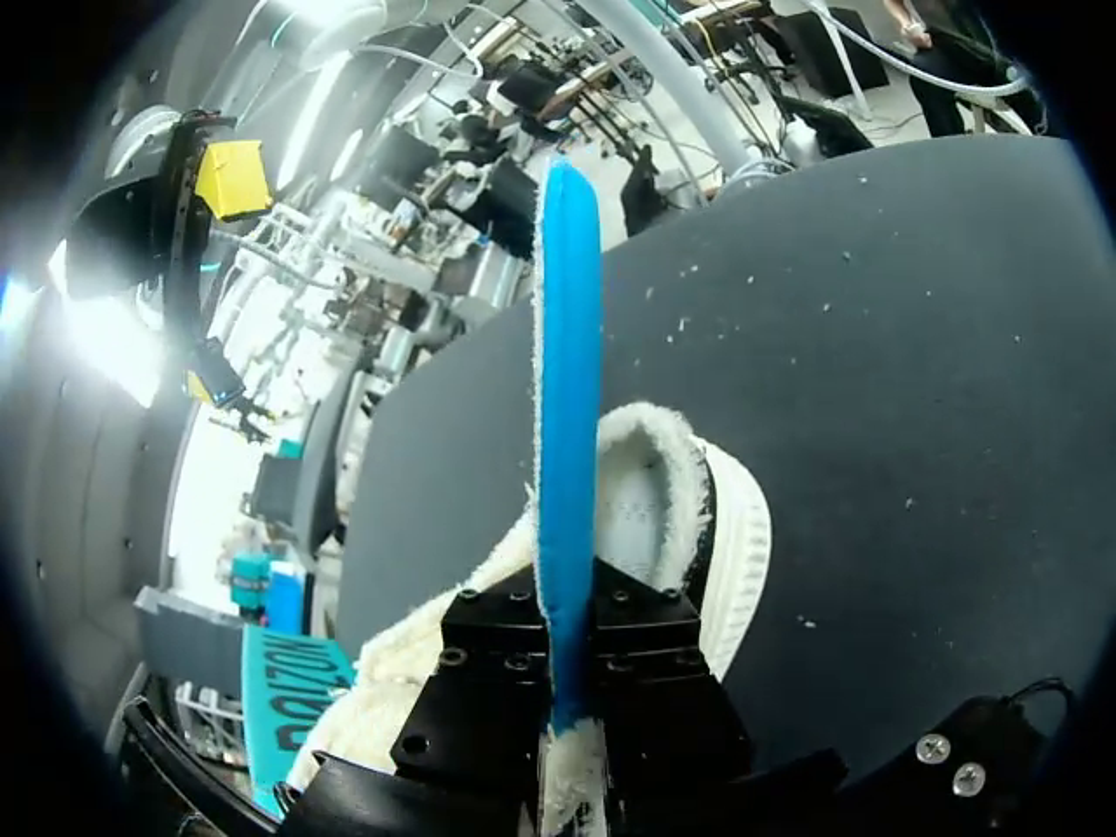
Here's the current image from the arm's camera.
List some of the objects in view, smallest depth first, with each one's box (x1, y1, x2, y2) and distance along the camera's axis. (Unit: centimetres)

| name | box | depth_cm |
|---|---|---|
| white fleece-lined shoe | [288, 403, 771, 788] | 9.7 |
| black office chair | [352, 127, 439, 211] | 154.3 |
| black office chair | [432, 159, 537, 260] | 178.8 |

